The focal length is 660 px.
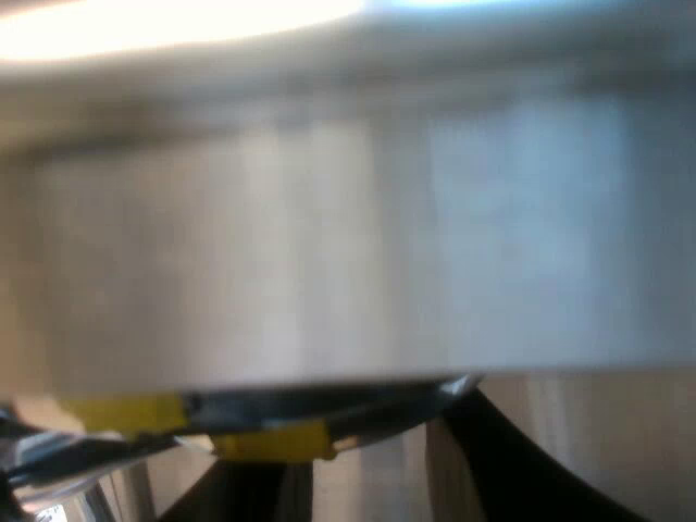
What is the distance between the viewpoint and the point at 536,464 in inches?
3.00

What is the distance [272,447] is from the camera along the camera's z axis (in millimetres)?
84

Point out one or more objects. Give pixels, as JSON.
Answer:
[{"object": "bright glare", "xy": [163, 21]}]

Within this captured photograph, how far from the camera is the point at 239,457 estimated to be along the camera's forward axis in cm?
8.4
